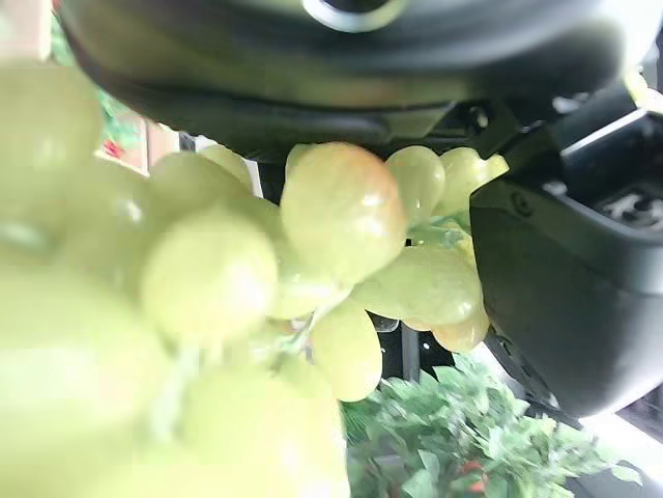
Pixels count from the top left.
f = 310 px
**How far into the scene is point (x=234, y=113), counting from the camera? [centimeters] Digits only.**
5.5

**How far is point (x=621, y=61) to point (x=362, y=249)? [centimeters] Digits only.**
5.1

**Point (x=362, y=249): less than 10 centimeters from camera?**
Yep.

